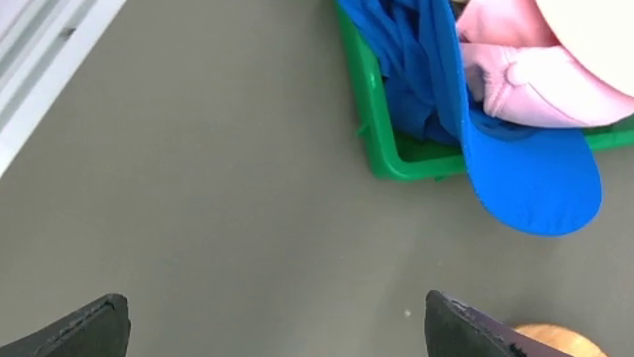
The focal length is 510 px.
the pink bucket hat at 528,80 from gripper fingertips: 26.3cm
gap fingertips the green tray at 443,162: 25.4cm
